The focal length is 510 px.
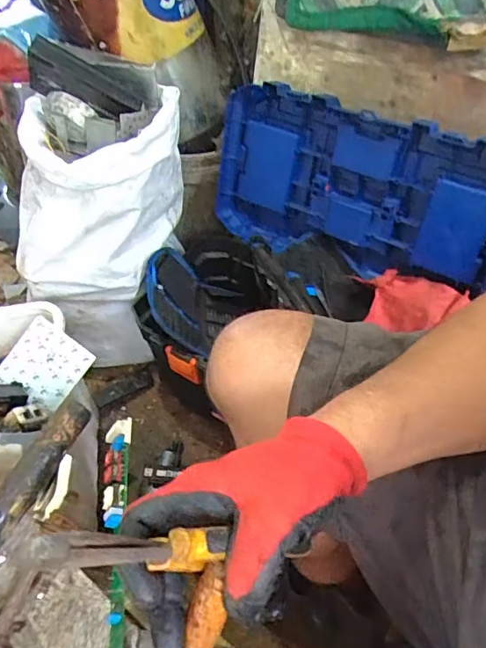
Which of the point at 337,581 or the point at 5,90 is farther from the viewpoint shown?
the point at 5,90

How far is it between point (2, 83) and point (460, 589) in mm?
1066

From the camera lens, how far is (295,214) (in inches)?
34.77

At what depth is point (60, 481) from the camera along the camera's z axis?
0.579 meters

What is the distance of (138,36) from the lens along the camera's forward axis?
2.636 ft

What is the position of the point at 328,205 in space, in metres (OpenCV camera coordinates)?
(0.141, -0.196, 0.840)

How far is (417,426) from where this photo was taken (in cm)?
34.0

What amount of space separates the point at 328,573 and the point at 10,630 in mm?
334

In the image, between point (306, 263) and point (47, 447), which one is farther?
point (306, 263)

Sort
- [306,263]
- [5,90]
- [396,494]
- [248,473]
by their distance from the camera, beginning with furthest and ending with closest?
1. [5,90]
2. [306,263]
3. [396,494]
4. [248,473]

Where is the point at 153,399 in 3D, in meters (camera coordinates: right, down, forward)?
(-0.161, 0.135, 0.924)

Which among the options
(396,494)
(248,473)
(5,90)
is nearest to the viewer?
(248,473)

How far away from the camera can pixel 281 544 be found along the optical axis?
10.89 inches

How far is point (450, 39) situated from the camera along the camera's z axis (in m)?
0.665

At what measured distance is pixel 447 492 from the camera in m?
0.383

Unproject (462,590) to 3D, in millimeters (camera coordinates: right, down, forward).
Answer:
(150, 182, 358)

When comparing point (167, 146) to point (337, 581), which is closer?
point (337, 581)

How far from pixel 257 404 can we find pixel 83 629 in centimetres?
23.0

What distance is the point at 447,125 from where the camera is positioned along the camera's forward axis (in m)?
0.696

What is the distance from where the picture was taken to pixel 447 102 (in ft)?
2.322

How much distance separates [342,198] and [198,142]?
28.8cm

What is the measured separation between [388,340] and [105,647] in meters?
0.336

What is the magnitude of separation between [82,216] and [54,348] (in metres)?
0.193
